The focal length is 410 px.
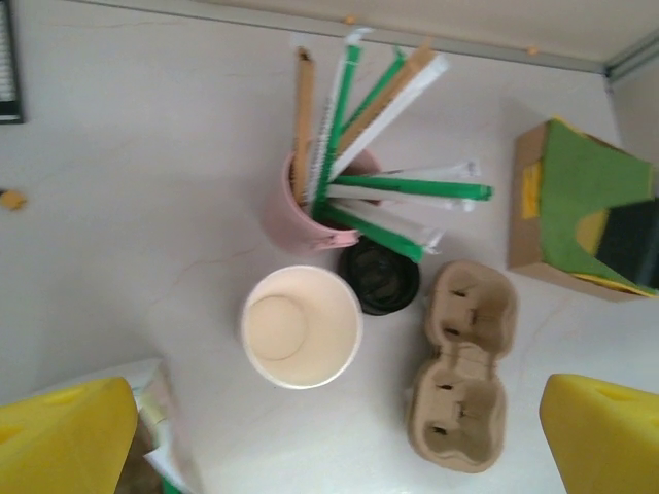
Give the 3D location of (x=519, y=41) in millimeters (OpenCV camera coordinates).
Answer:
(306, -331, 649)

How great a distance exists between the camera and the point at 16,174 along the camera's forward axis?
37.5 centimetres

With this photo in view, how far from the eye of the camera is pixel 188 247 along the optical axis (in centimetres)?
41.4

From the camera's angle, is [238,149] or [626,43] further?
[626,43]

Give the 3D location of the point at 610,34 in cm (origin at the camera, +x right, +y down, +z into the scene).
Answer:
(46.5, -35.2, 66.6)

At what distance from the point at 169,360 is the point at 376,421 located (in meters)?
0.226

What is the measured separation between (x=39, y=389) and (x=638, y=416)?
424 millimetres

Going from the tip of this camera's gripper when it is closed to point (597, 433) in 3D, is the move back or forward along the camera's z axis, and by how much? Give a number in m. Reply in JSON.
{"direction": "back", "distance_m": 0.018}

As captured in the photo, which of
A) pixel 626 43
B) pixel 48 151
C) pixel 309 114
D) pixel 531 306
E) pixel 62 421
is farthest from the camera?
pixel 626 43

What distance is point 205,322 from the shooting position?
0.403 m

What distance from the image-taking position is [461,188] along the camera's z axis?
1.002 feet

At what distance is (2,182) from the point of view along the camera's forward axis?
0.370 m

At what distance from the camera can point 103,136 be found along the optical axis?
408 millimetres

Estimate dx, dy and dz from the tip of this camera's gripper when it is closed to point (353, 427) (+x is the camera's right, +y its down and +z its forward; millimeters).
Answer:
(24, 158, 337)

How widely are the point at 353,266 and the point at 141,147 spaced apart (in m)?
0.253

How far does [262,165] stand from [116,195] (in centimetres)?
15.3

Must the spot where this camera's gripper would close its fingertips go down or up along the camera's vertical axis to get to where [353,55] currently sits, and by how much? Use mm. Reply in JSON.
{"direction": "up", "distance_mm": 177}

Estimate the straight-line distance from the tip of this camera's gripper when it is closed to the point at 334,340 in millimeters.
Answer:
247

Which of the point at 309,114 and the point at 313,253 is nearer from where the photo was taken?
the point at 309,114

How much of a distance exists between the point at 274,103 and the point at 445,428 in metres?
0.419

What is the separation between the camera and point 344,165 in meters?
0.376

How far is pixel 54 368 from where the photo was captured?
35.4 centimetres

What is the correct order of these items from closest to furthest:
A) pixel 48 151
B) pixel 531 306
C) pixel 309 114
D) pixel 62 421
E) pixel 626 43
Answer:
pixel 62 421, pixel 309 114, pixel 48 151, pixel 531 306, pixel 626 43

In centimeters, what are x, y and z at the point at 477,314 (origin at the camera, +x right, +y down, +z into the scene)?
(17.6, 8.1, 48.3)

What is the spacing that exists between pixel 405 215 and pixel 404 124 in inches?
5.07

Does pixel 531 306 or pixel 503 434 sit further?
pixel 531 306

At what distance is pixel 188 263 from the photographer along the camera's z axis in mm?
410
